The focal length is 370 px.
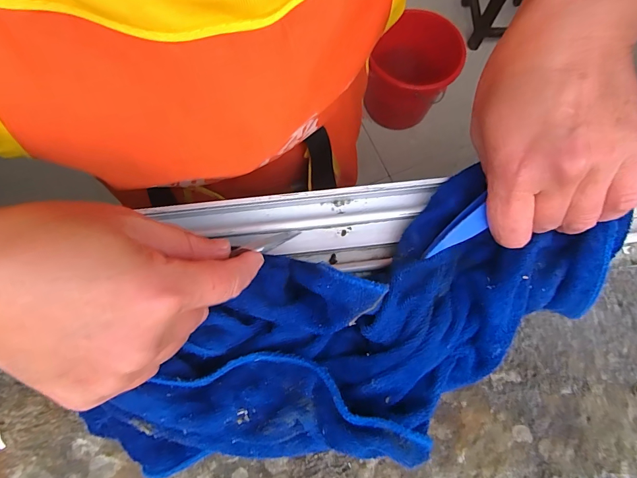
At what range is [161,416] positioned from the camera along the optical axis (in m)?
0.197

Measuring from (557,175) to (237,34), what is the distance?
0.159 meters

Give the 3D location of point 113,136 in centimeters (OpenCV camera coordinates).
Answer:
(-10.8, -5.4, 19.2)

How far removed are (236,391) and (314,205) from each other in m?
0.132

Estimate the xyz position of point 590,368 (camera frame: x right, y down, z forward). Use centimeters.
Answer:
(17.3, 8.3, 23.9)

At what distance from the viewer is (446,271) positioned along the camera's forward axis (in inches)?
9.08

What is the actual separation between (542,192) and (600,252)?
0.219 feet

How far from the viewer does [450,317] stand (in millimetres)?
222

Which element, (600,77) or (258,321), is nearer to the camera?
(600,77)

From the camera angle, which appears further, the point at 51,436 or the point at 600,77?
the point at 51,436

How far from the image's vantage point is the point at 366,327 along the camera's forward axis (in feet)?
0.694

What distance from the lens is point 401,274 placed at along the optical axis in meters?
0.223

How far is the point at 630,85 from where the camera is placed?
0.174m

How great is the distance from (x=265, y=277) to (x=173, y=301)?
0.254 ft

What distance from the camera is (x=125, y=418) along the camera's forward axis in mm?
201

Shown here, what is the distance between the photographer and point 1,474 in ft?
0.717

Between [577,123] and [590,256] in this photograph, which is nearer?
[577,123]

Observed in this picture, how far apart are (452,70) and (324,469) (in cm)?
112.9

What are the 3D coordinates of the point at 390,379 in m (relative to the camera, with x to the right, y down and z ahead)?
(0.039, 0.078, 0.206)

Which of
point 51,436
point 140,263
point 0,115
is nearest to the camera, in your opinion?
point 140,263

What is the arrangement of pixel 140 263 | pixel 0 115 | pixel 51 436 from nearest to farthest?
pixel 140 263, pixel 0 115, pixel 51 436

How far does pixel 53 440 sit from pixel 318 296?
185 millimetres

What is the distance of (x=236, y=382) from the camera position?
0.692 feet
